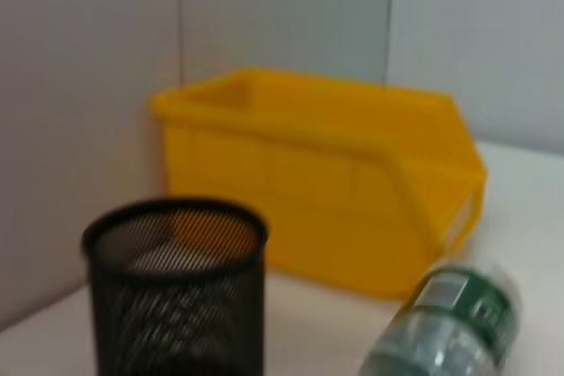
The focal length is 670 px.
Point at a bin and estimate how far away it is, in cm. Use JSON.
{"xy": [318, 176], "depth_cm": 43.8}
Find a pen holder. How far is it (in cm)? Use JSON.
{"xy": [174, 287], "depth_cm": 27.3}
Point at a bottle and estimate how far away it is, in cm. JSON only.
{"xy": [445, 320], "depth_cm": 32.7}
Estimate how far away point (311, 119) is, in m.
0.571
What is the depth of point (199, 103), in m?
0.515
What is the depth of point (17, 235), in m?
0.406
